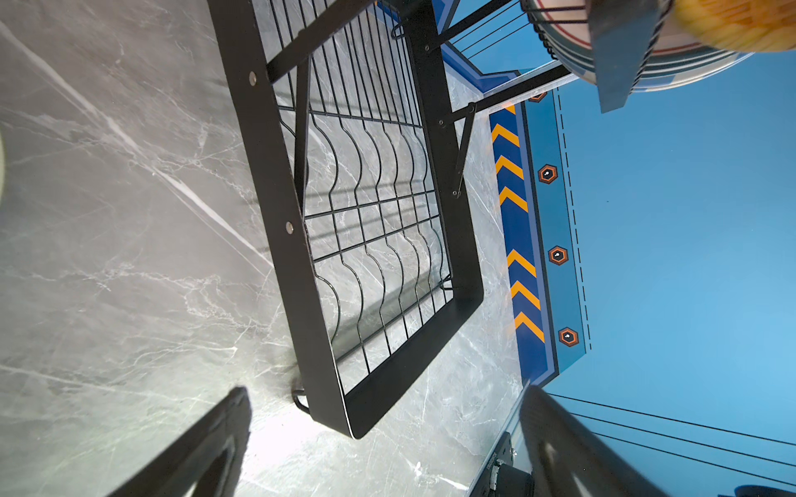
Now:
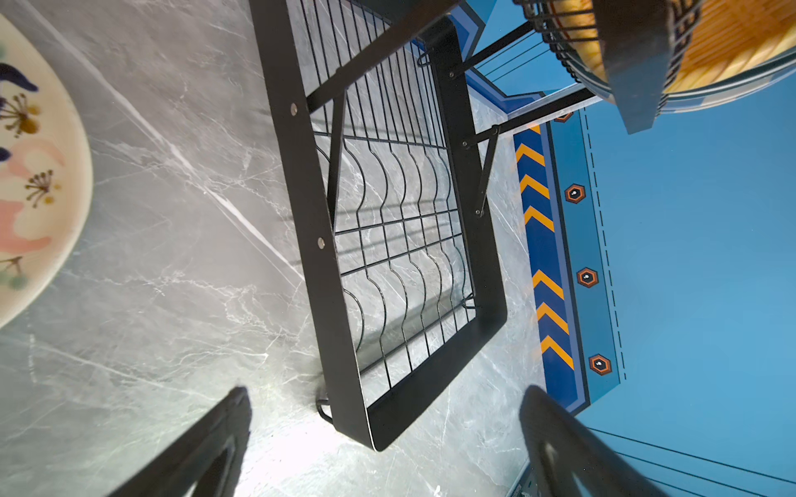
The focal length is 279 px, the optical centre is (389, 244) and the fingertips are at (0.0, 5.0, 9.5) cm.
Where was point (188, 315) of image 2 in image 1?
[141, 311]
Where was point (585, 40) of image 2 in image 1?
[568, 9]
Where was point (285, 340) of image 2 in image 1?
[255, 332]
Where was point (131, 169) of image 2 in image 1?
[57, 146]
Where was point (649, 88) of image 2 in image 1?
[630, 58]
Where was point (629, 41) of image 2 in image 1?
[619, 1]
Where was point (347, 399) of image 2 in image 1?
[324, 389]
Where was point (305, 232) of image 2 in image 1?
[271, 216]
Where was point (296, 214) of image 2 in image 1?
[260, 197]
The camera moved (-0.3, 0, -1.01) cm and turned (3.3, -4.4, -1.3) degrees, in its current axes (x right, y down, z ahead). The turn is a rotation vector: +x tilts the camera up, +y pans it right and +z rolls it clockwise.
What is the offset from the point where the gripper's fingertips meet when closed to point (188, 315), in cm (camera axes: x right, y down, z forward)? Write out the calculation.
Same point in image 1: (141, 311)
Lens distortion: small
With the camera's turn undone = (141, 311) rotated by (-3.3, 4.4, 1.3) degrees = (172, 318)
Disparity in x = 172 - 188 = -16 px
Pixels from centre = 172 - 389 = -217 px
Depth = (focal length × move right - pixels from centre × move ahead) / disparity = (279 × (-0.3) - (-217) × (-1.01)) / (-16) = (-83.7 - 219.17) / (-16) = -302.87 / (-16) = 18.9 cm
Right of the camera ≈ -13.6 cm
Down from the camera ≈ 4.5 cm
From the fingertips = (right, down, depth) - fingertips = (-13.6, 4.5, 18.9) - (0.0, 5.0, 9.5) = (-13.6, -0.5, 9.4) cm
If I closed now, would that point be between the fingertips? no
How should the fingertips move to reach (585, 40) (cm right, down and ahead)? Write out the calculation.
Same point in image 1: (568, 9)
Lens distortion: small
With the camera's turn undone = (568, 9) rotated by (-3.3, 4.4, 1.3) degrees = (596, 28)
Disparity in y = 28 - 40 = -12 px
Pixels from centre = 28 - 244 = -216 px
Depth = (focal length × move down - pixels from centre × move ahead) / disparity = (279 × 0 - (-216) × (-1.01)) / (-12) = (0 - 218.16) / (-12) = -218.16 / (-12) = 18.2 cm
Right of the camera ≈ 12.9 cm
Down from the camera ≈ -12.5 cm
From the fingertips = (right, down, depth) - fingertips = (12.9, -12.5, 18.2) - (0.0, 5.0, 9.5) = (12.9, -17.5, 8.7) cm
If I closed now, would that point be between the fingertips? no
